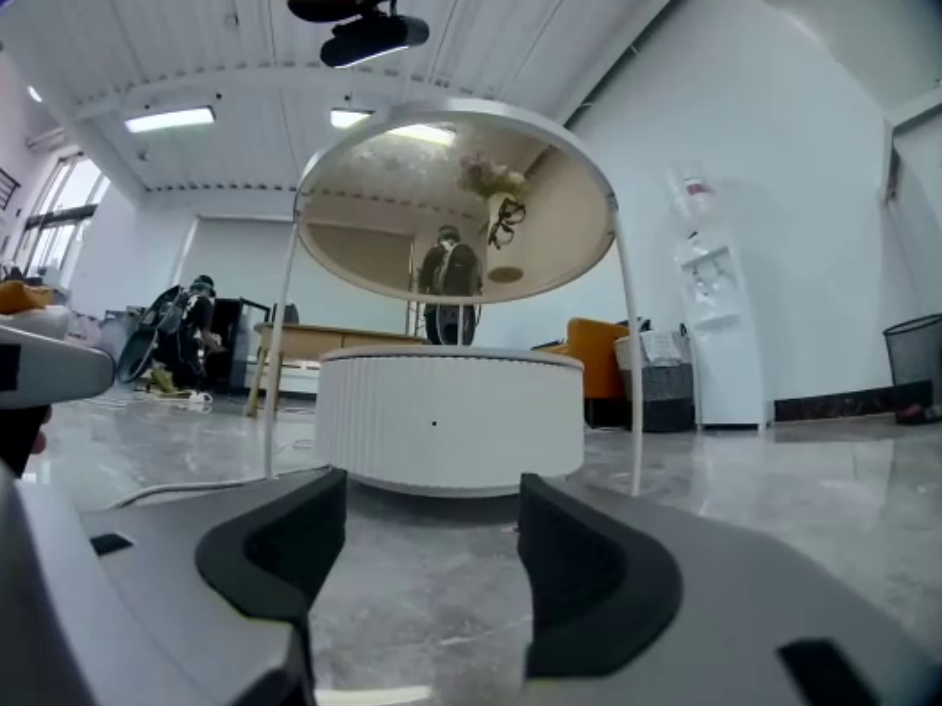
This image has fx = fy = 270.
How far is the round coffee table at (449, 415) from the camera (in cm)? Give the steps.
True size ≈ 15.7 cm
Edges: (449, 347), (449, 497)
Size in the image = 497 - 347 = 150 px
Depth = focal length · true size / size in the image = 270 · 15.7 / 150 = 28.3 cm
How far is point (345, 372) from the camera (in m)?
0.317
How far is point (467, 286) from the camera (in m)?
0.720
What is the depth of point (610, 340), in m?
1.237
